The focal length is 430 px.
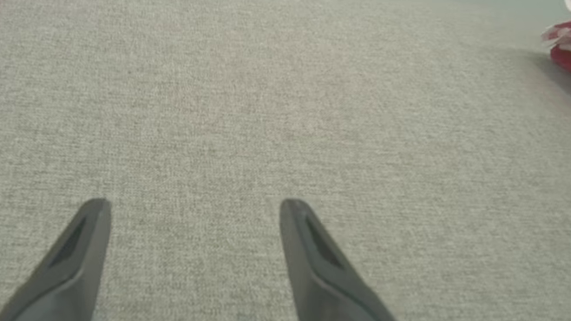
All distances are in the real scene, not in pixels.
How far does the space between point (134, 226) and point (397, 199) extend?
0.357 feet

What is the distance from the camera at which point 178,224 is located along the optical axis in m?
0.15

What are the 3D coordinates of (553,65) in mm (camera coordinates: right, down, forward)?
(181, -65, 343)

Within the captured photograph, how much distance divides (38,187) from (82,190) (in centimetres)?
1.6

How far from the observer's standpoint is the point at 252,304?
0.14m

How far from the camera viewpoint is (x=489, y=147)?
23.7 cm

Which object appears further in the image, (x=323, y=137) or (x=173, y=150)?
(x=323, y=137)

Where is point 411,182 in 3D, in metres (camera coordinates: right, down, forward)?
(0.053, 0.010, 0.200)

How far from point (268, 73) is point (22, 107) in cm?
12.4

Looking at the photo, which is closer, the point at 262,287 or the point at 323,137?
the point at 262,287

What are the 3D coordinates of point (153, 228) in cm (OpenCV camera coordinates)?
(-4.6, 2.4, 14.3)

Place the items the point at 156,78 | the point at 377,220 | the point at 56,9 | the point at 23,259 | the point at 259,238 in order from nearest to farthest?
the point at 23,259
the point at 259,238
the point at 377,220
the point at 156,78
the point at 56,9

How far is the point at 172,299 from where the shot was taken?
5.04 inches

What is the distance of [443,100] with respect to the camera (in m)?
0.26

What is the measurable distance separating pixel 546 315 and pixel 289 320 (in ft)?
0.32

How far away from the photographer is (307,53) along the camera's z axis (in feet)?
0.85

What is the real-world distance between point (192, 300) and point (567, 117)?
0.828 feet

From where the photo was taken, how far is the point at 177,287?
131mm

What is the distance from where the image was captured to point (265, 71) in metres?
0.23

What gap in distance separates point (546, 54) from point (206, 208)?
309mm

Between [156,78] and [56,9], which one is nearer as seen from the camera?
[156,78]

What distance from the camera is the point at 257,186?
17.1 cm

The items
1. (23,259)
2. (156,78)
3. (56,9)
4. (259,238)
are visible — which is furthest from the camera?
(56,9)
